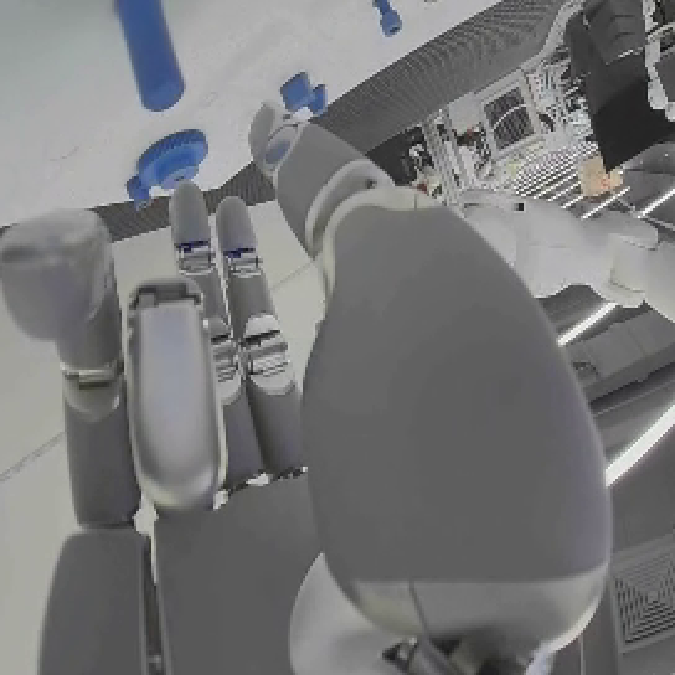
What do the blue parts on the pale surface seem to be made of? Plastic
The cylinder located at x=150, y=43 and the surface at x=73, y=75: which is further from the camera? surface at x=73, y=75
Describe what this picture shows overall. A gray robotic hand with jointed fingers fills most of the view, reaching toward a pale surface with several blue parts on it. In the background on the right there is a cluttered area with equipment, bright light strips and a white robot-like arm.
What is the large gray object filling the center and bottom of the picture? A robotic hand
